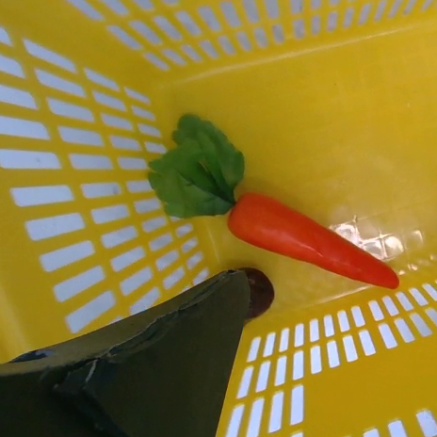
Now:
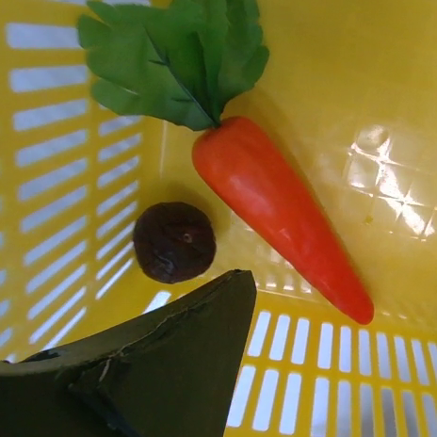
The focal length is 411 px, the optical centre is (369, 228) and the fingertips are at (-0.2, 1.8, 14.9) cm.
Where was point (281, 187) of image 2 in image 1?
[288, 218]
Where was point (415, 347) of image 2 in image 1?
out of view
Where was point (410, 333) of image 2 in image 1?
[432, 278]
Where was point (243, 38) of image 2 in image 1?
[224, 153]
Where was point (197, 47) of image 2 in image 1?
[204, 167]
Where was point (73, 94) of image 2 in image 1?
[157, 214]
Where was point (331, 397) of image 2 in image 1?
[392, 329]
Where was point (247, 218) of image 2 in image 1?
[279, 249]
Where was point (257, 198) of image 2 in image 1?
[278, 232]
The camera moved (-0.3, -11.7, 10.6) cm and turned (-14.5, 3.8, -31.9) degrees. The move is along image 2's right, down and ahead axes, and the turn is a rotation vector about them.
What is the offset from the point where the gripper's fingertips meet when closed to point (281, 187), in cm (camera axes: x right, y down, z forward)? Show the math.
In image 1: (288, 218)
Lens distortion: small
Corrected for the turn = (288, 218) rotated by (14.5, -3.8, 31.9) degrees = (304, 63)
Disparity in y = 63 - 187 = -124 px
Pixels from centre = 63 - 228 = -165 px
Depth = (focal length · move down - pixels from centre · move ahead) / disparity = (411 · (-11.7) - (-165) · 10.6) / (-124) = (-4808.7 - (-1749)) / (-124) = -3059.7 / (-124) = 24.7 cm
Right of the camera = (x - centre x) · depth / focal length = (281 - 369) · 24.7 / 411 = -5.3 cm
Down from the camera = (y - centre y) · depth / focal length = (187 - 228) · 24.7 / 411 = -2.5 cm
From the fingertips = (right, down, depth) - fingertips = (-5.3, -2.5, 24.7) - (-0.2, 1.8, 14.9) = (-5.1, -4.3, 9.8) cm
Between the fingers? no
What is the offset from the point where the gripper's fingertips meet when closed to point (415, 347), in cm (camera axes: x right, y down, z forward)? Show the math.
In image 1: out of view, so can't triangulate
Depth by eye ≈ 31.9 cm
Right of the camera = (x - centre x) · depth / focal length = (415 - 369) · 31.9 / 411 = 3.6 cm
Down from the camera = (y - centre y) · depth / focal length = (347 - 228) · 31.9 / 411 = 9.2 cm
From the fingertips = (right, down, depth) - fingertips = (3.6, 9.2, 31.9) - (-0.2, 1.8, 14.9) = (3.8, 7.4, 17.0) cm
Between the fingers? no
